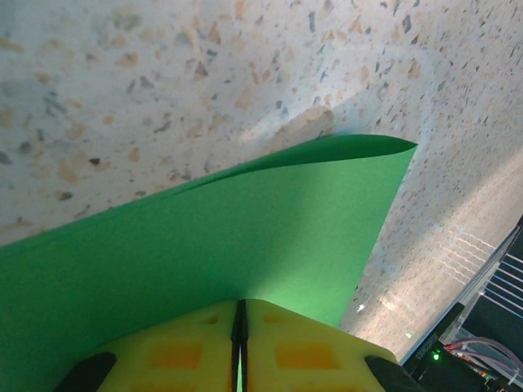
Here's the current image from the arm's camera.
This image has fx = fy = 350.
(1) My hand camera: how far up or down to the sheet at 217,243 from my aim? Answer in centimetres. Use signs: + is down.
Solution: -2.9
